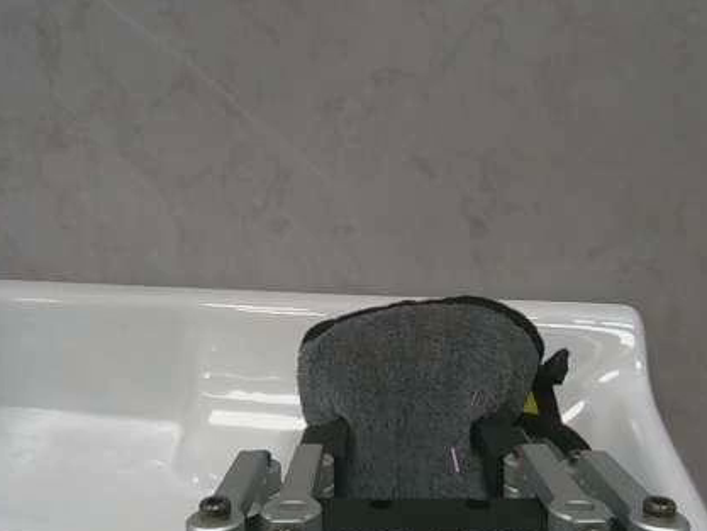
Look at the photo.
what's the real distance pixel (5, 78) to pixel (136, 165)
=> 7.8 cm
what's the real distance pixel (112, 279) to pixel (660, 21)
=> 28.8 cm
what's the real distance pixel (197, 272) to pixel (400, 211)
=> 11.0 cm
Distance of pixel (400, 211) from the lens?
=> 31.3 cm
